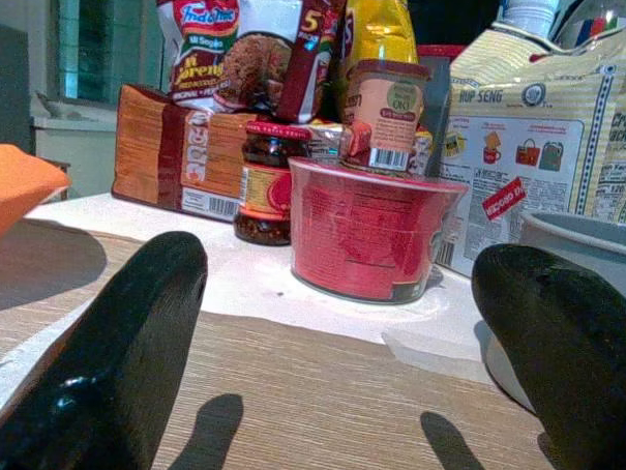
Prompt: Report the depth value at the point at <473, 168>.
Response: In camera coordinates, the point at <473, 168> has a depth of 34.1 cm.

Prompt: So how far away from us is the point at <242, 23> in this picture?
Response: Seen from the camera, the point at <242, 23> lies at a depth of 37.6 cm.

Prompt: How far away from the viewer does the point at <509, 117> sit?
Response: Looking through the camera, the point at <509, 117> is about 30.7 cm away.

Prompt: How far back from the point at <594, 431> is the point at <374, 253> along the optical axis?
Response: Along the depth axis, the point at <374, 253> lies beyond the point at <594, 431> by 19.4 cm.

